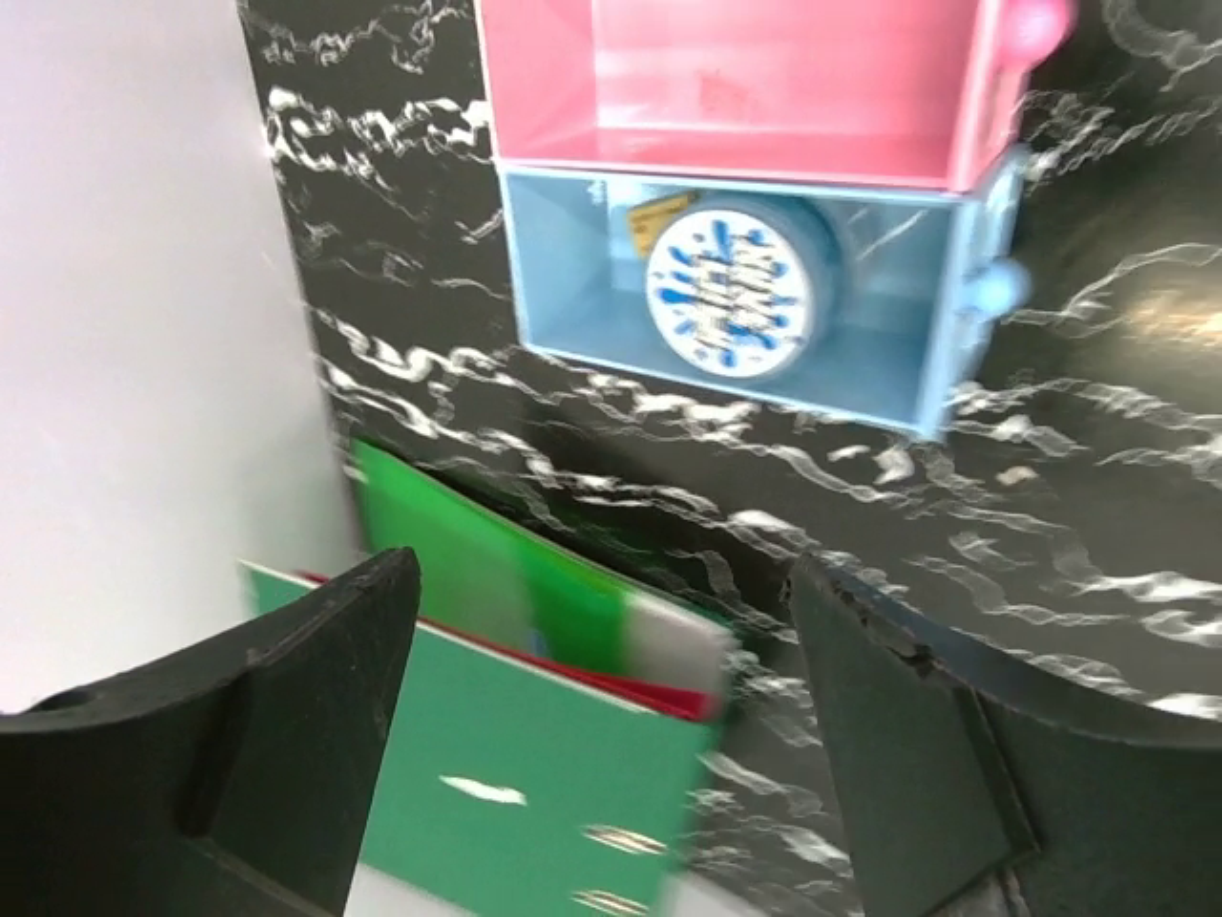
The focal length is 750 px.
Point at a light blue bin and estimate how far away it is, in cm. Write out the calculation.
Pixel: (927, 272)
Endpoints: (516, 306), (1023, 292)
Apparent size = sqrt((1023 - 516)^2 + (306 - 292)^2) = 507 px
Real size: about 18.4 cm
Depth = focal length * real size / apparent size = 750 * 18.4 / 507 = 27.2 cm
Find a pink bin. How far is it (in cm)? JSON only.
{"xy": [892, 94], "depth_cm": 25.9}
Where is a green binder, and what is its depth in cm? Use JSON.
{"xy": [531, 793], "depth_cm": 44.1}
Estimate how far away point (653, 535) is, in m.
0.425
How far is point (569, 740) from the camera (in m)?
0.402
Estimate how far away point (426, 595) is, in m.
0.566
